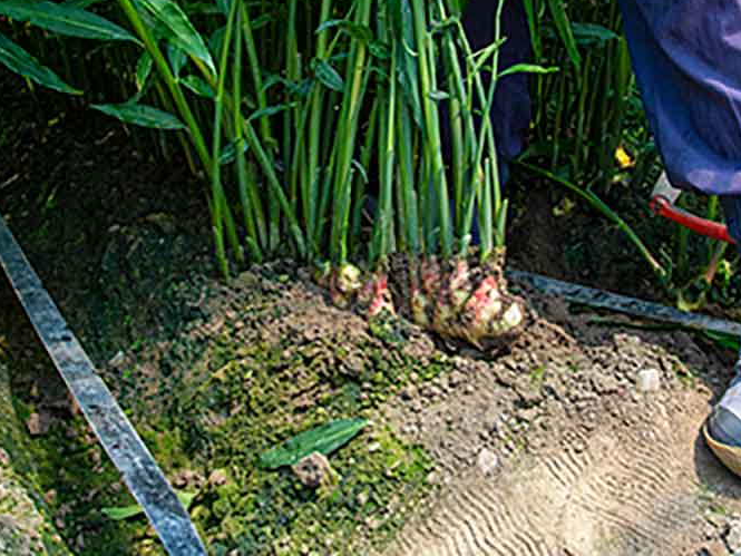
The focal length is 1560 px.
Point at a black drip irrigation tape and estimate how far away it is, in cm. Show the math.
Pixel: (623, 303)
Edges: (507, 274), (738, 333)
Size in pixels = sqrt((738 - 507)**2 + (333 - 274)**2) = 238 px
Real size ~ 29.0 cm
Depth = focal length * real size / size in pixels = 1560 * 29.0 / 238 = 190.1 cm
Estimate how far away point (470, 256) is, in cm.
181.5
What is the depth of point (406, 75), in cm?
176.4
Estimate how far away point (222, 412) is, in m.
1.749
